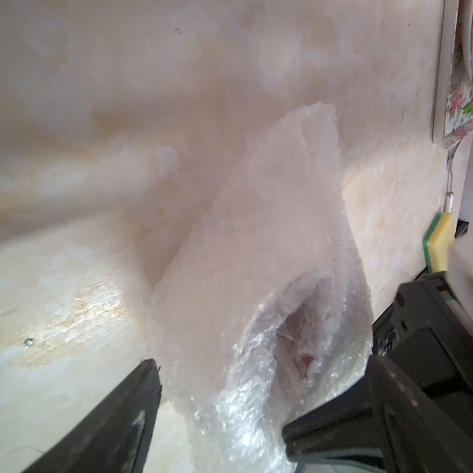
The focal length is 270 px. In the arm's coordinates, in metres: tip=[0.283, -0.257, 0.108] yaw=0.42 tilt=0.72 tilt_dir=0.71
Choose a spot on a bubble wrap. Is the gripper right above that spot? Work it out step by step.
Bubble wrap: pixel (262, 317)
Spot straight below the gripper: (233, 353)
Error right in the image ≈ 0.016 m
Error up in the image ≈ 0.009 m
Image right, in the arm's axes = (cos(yaw), sin(yaw)) = (cos(0.42), sin(0.42)) = (0.913, 0.408)
Image up, in the arm's axes = (-sin(yaw), cos(yaw)) = (-0.408, 0.913)
Move = error right × image right + error up × image up = 0.016 × (0.913, 0.408) + 0.009 × (-0.408, 0.913) = (0.011, 0.015) m
New position = tip + move = (0.283, -0.257) + (0.011, 0.015) = (0.294, -0.242) m
Distance to move = √(0.011² + 0.015²) = 0.019 m
Lined up (within 0.02 m)? 0.019 < 0.02, so yes
